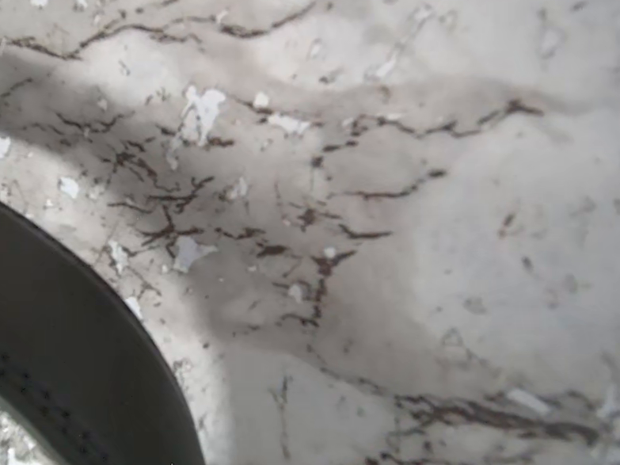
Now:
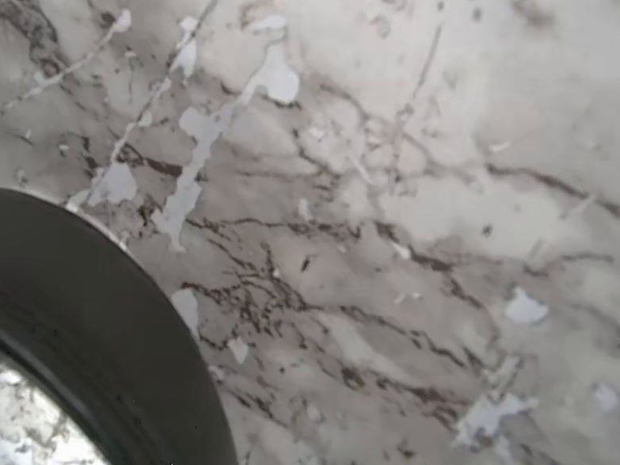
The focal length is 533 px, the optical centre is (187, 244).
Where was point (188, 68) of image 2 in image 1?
out of view
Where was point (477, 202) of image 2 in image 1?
out of view
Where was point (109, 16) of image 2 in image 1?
out of view
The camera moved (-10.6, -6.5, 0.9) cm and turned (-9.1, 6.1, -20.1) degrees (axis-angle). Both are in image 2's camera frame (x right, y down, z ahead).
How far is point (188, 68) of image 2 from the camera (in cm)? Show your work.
In image 1: out of view, so can't triangulate
Estimated depth ≈ 11.1 cm
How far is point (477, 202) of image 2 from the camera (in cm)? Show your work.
In image 1: out of view, so can't triangulate
Estimated depth ≈ 10.1 cm
